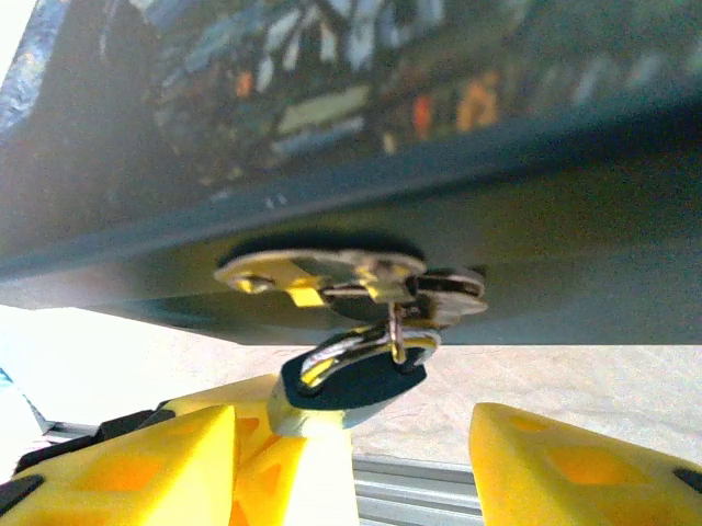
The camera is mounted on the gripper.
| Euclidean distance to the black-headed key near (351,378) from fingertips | 14 millimetres |
